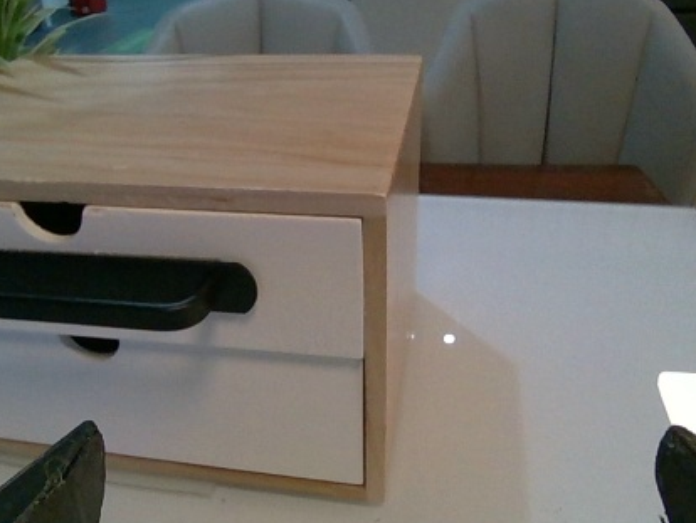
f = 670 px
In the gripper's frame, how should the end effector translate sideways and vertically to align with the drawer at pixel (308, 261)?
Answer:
left: 1.6 centimeters; down: 7.7 centimeters
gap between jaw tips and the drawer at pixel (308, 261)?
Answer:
approx. 22.5 centimeters
